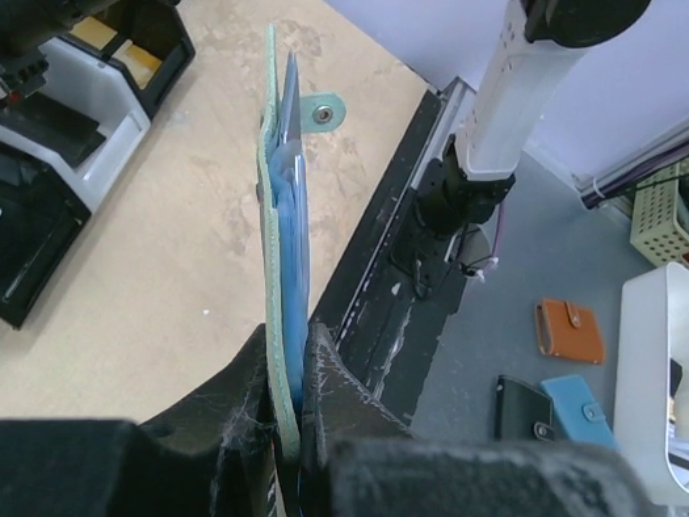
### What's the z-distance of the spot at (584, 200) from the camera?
About 88.0 centimeters

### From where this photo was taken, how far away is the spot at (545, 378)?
About 67.3 centimeters

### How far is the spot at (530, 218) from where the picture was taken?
About 79.4 centimeters

